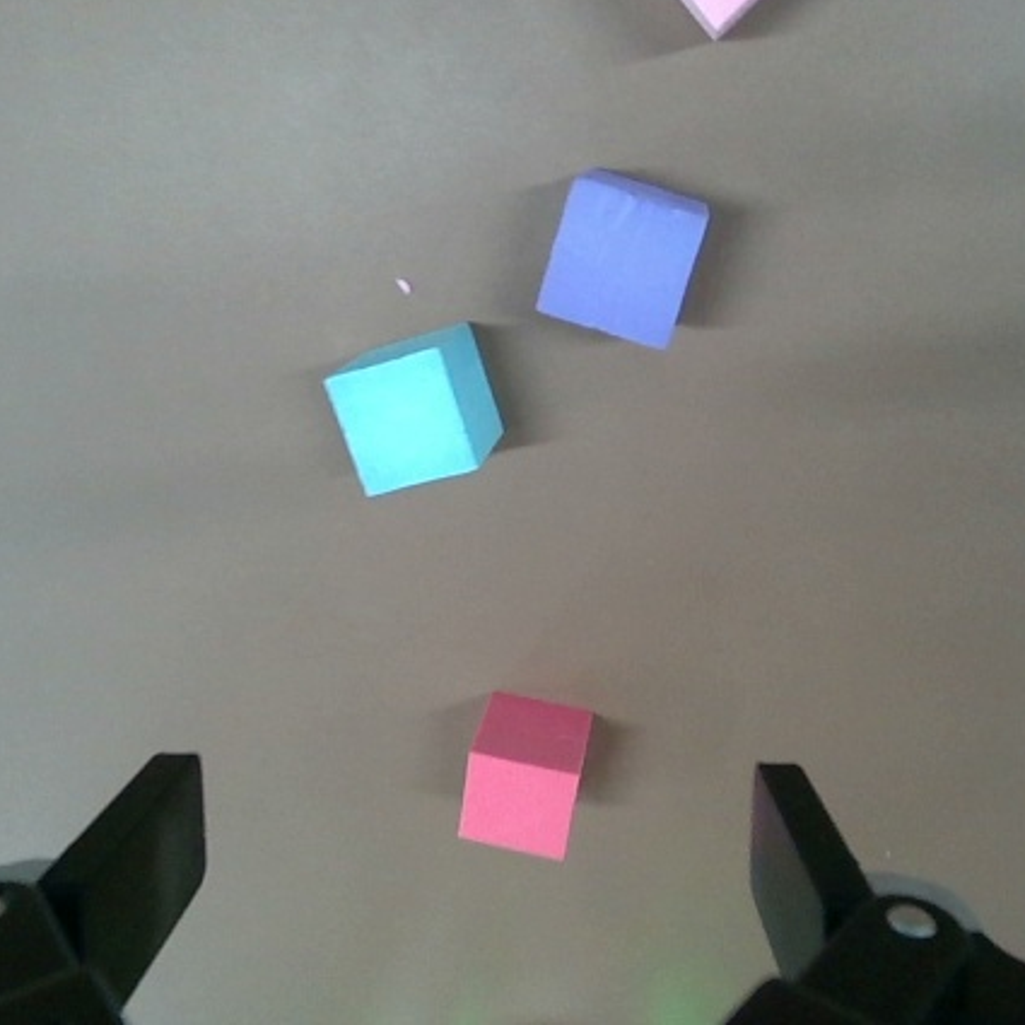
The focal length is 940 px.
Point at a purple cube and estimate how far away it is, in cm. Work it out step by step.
Location: (623, 256)
Endpoints: (556, 236), (691, 279)
Size in pixels = √((691 - 556)² + (279 - 236)²) = 142 px
Actual size ≈ 6.0 cm
Distance = focal length · actual size / size in pixels = 940 · 6.0 / 142 = 39.7 cm
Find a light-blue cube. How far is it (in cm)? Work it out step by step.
Location: (411, 413)
Endpoints: (343, 438), (490, 389)
Size in pixels = √((490 - 343)² + (438 - 389)²) = 155 px
Actual size ≈ 7.7 cm
Distance = focal length · actual size / size in pixels = 940 · 7.7 / 155 = 46.7 cm
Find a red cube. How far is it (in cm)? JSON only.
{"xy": [531, 775], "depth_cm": 50.0}
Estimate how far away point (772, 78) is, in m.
0.418
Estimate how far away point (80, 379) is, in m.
0.523
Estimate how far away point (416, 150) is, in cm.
45.2
